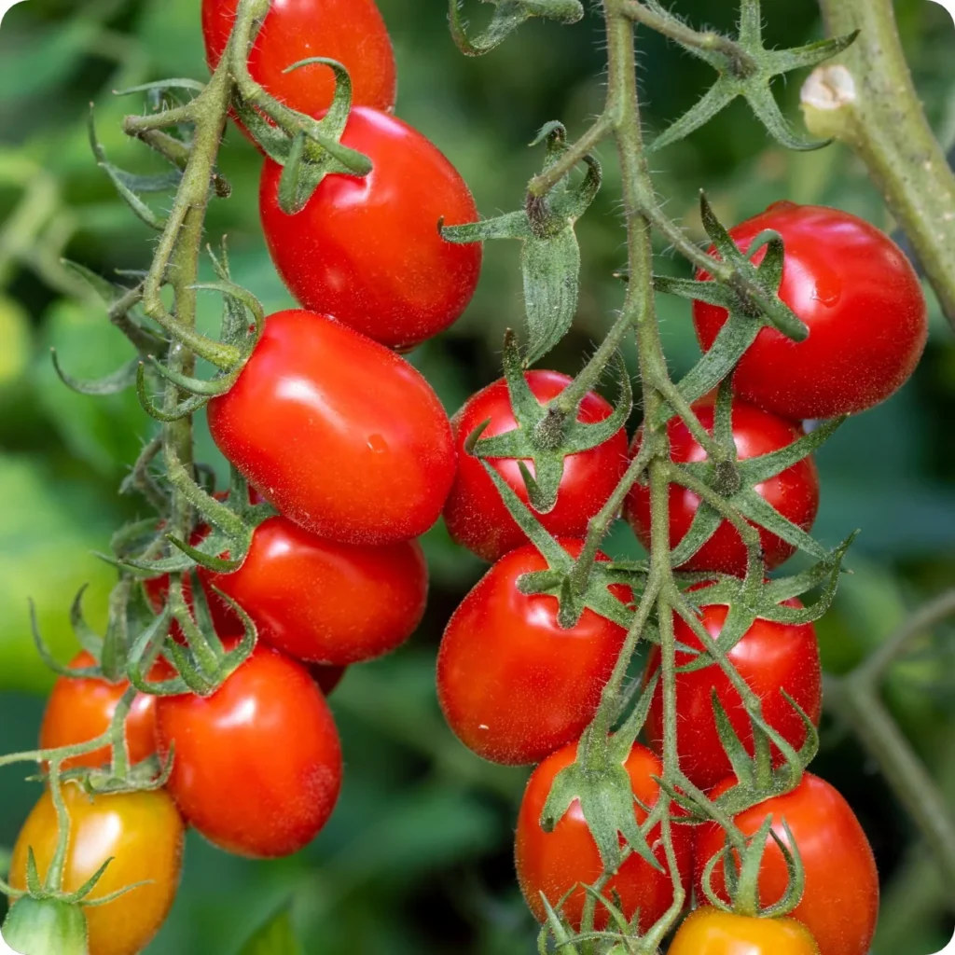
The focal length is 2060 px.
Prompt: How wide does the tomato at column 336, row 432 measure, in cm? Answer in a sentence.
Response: The tomato at column 336, row 432 has a width of 3 centimetres.

